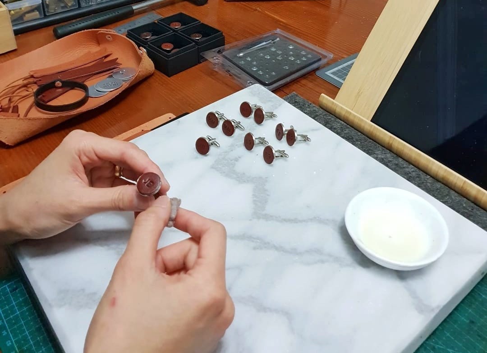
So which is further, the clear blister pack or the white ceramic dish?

the clear blister pack

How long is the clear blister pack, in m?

0.157 m

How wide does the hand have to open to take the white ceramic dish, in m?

0.089 m

